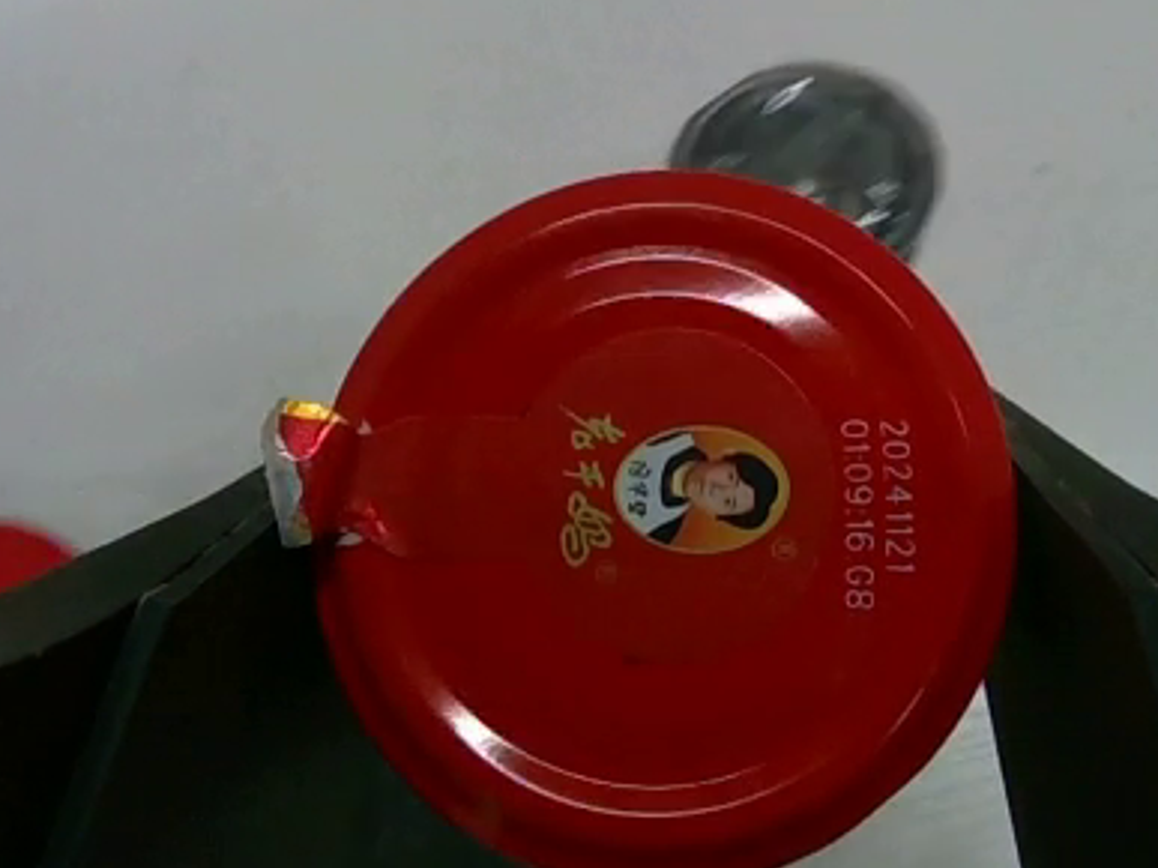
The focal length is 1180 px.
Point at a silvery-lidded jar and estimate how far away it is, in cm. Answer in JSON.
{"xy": [809, 145], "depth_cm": 26.9}
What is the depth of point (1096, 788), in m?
0.084
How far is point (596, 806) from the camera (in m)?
0.093
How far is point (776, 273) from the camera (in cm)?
11.1
